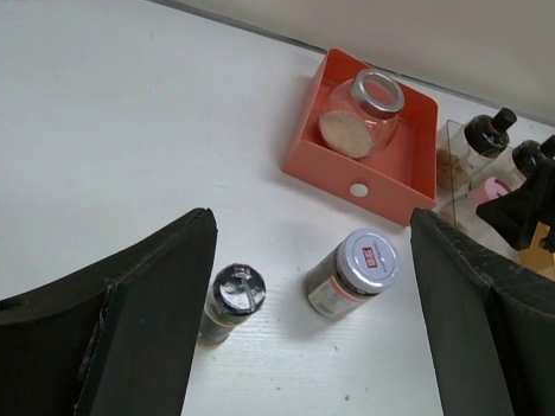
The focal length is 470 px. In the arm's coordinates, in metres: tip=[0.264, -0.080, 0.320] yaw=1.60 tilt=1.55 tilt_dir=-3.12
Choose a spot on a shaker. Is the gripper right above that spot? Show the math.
Shaker: pixel (234, 300)
Going straight down, the gripper lands at: (161, 400)
Offset right in the image: about 0.027 m
Offset up in the image: about 0.052 m
Image right, in the arm's axes = (cos(yaw), sin(yaw)) = (cos(1.60), sin(1.60)) = (-0.029, 1.000)
Image up, in the arm's axes = (-sin(yaw), cos(yaw)) = (-1.000, -0.029)
Move = offset right * image right + offset up * image up = 0.027 * (-0.029, 1.000) + 0.052 * (-1.000, -0.029) = (-0.053, 0.025) m
Target = tip + move = (0.264, -0.080) + (-0.053, 0.025) = (0.211, -0.055) m
Length of the move = sqrt((-0.053)^2 + 0.025^2) = 0.059 m
Lined up (within 0.02 m)? 0.059 >= 0.02, so no
